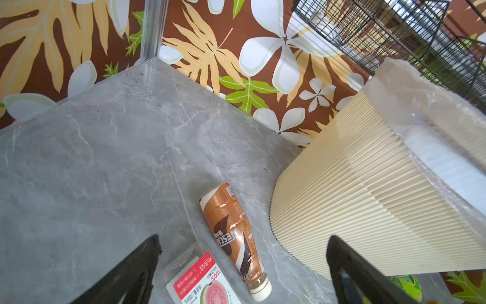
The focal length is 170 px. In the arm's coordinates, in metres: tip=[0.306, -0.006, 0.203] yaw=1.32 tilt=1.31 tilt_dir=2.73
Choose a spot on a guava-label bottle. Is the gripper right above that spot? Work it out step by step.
Guava-label bottle: at (202, 278)
Spot straight below the gripper: (175, 289)
Gap right in the image ≈ 0.029 m
Gap up in the image ≈ 0.012 m
Image right, in the arm's axes = (cos(yaw), sin(yaw)) = (cos(1.32), sin(1.32)) = (0.248, 0.969)
Image up, in the arm's axes = (-sin(yaw), cos(yaw)) = (-0.969, 0.248)
Move = gap right × image right + gap up × image up = 0.029 × (0.248, 0.969) + 0.012 × (-0.969, 0.248) = (-0.004, 0.031) m
Goal = tip + move = (0.306, -0.006) + (-0.004, 0.031) = (0.302, 0.025) m
Distance to move = √((-0.004)² + 0.031²) = 0.031 m
Lined up (within 0.02 m)? 0.031 ≥ 0.02, so no
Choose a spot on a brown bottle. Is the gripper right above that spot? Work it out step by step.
Brown bottle: at (231, 228)
Spot straight below the gripper: (175, 289)
Gap right in the image ≈ 0.061 m
Gap up in the image ≈ 0.070 m
Image right, in the arm's axes = (cos(yaw), sin(yaw)) = (cos(1.32), sin(1.32)) = (0.248, 0.969)
Image up, in the arm's axes = (-sin(yaw), cos(yaw)) = (-0.969, 0.248)
Move = gap right × image right + gap up × image up = 0.061 × (0.248, 0.969) + 0.070 × (-0.969, 0.248) = (-0.053, 0.076) m
Goal = tip + move = (0.306, -0.006) + (-0.053, 0.076) = (0.253, 0.070) m
Distance to move = √((-0.053)² + 0.076²) = 0.093 m
Lined up (within 0.02 m)? 0.093 ≥ 0.02, so no
